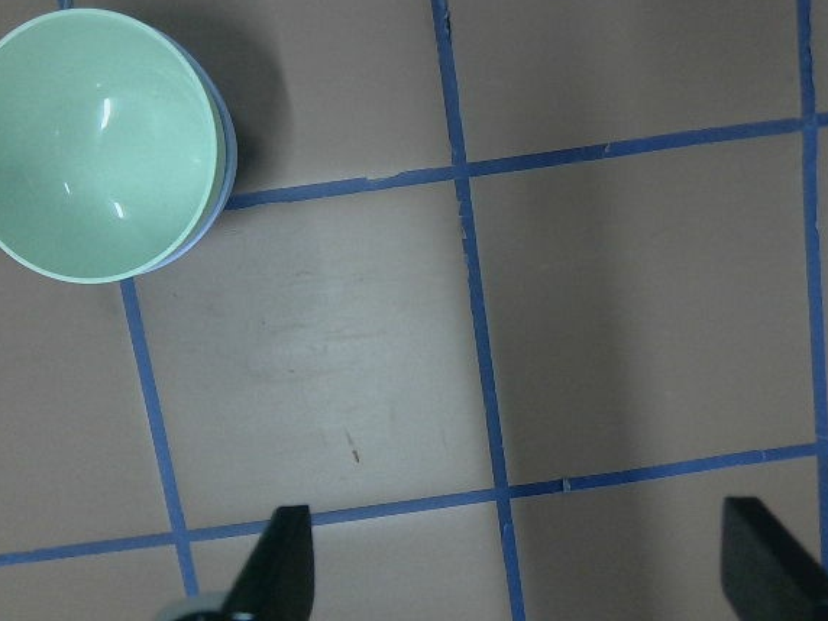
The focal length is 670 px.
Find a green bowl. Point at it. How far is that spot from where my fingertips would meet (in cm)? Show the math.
Where the fingertips would meet: pixel (512, 517), depth ≈ 16.0 cm
Green bowl: pixel (93, 145), depth ≈ 43.7 cm
Ahead = object depth − fingertip depth = 43.7 − 16.0 = 27.7 cm
Right of the fingertips ≈ -25.1 cm
Down from the fingertips ≈ -14.3 cm
Total distance = √(ahead² + right² + down²) = √(27.7² + (-25.1)² + (-14.3)²) = 40.0 cm
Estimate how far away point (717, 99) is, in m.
0.456
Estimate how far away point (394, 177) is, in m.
0.460
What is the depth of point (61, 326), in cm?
47.1
